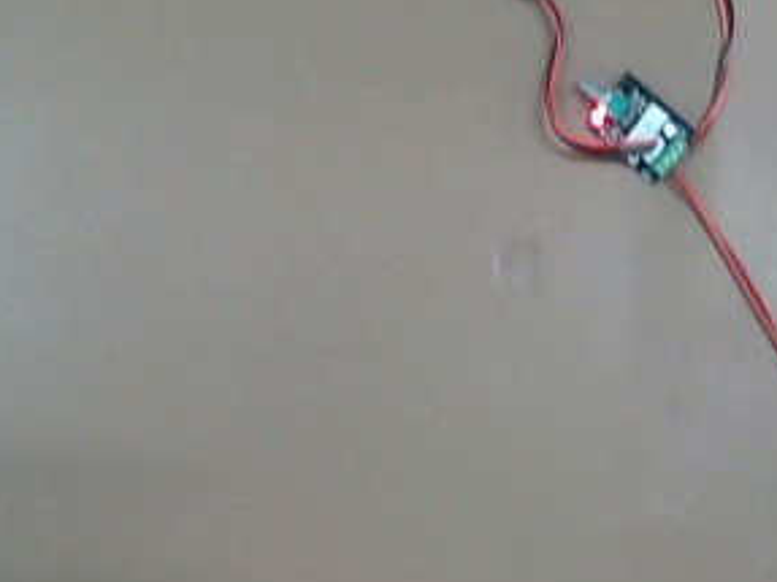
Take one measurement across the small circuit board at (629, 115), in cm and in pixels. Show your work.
Real size ≈ 5.6 cm
Edge pixels: (599, 87), (678, 161)
Apparent size = √((678 - 599)² + (161 - 87)²) = 108 px
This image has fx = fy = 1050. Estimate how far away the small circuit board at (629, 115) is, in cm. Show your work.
Depth = focal length × real size / apparent size = 1050 × 5.6 / 108 = 54.4 cm
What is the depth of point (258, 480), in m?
0.557
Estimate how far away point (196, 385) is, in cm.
55.0
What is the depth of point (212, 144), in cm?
53.9
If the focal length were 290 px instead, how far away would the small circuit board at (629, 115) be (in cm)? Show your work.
Depth = focal length × real size / apparent size = 290 × 5.6 / 108 = 15.0 cm
